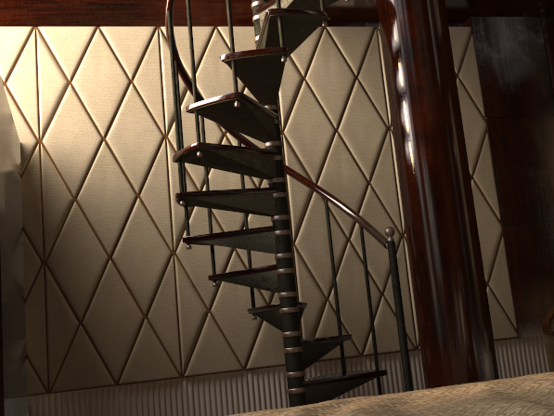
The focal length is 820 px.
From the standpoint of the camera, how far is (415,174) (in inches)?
137

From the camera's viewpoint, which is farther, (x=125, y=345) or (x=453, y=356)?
(x=125, y=345)

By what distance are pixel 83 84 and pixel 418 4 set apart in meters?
1.70

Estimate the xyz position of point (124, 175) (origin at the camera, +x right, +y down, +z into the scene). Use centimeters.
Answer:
(-75, -16, 409)

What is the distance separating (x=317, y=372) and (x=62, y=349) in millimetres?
1231

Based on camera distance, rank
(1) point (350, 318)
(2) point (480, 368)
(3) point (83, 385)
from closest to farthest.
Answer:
1. (2) point (480, 368)
2. (3) point (83, 385)
3. (1) point (350, 318)

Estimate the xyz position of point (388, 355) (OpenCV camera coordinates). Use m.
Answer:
(0.57, 0.75, 4.25)

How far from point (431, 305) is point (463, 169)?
1.94ft

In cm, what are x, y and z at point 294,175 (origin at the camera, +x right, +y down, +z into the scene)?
(9, -16, 408)

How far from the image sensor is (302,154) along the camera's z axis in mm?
4301

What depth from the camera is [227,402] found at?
4040 mm

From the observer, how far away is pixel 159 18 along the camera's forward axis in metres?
4.35

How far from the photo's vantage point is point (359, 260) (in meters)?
4.28

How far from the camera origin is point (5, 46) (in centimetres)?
404

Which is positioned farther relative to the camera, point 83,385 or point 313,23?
point 83,385

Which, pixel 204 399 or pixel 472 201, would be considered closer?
pixel 472 201

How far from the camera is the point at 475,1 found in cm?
444

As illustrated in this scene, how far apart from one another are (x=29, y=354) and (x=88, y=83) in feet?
4.34

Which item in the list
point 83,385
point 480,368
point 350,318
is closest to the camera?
point 480,368

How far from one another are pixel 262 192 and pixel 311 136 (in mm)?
817

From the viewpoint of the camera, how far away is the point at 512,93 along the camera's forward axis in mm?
4645

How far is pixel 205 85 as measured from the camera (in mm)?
4238

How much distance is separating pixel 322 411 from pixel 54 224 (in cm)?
254
